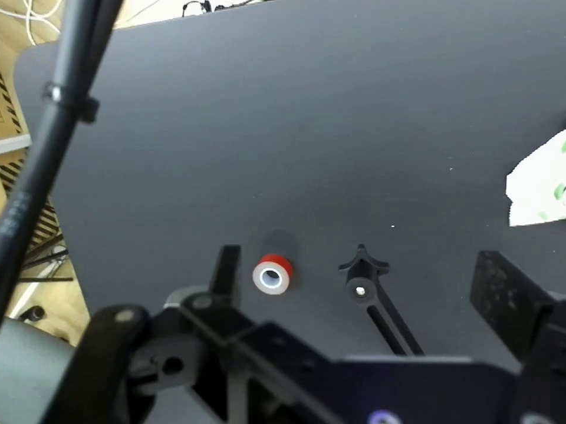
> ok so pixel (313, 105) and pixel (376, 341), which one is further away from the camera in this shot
Pixel (376, 341)
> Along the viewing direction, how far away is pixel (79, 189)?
25.6 inches
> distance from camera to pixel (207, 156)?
23.1 inches
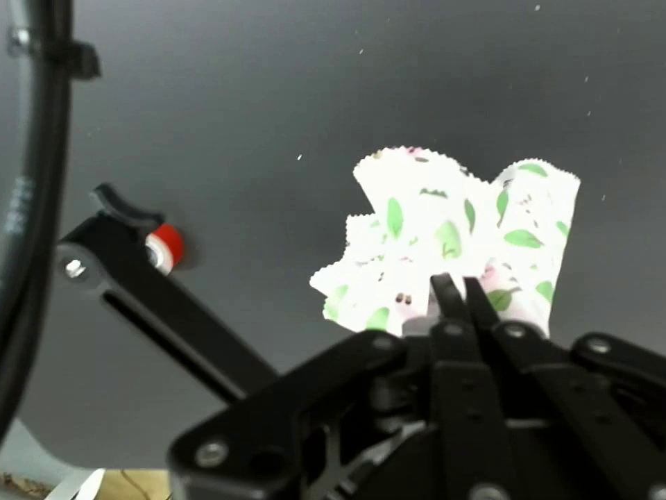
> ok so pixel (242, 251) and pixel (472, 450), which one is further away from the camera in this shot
Pixel (242, 251)
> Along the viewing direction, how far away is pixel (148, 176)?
18.4 inches
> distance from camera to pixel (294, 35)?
14.8 inches
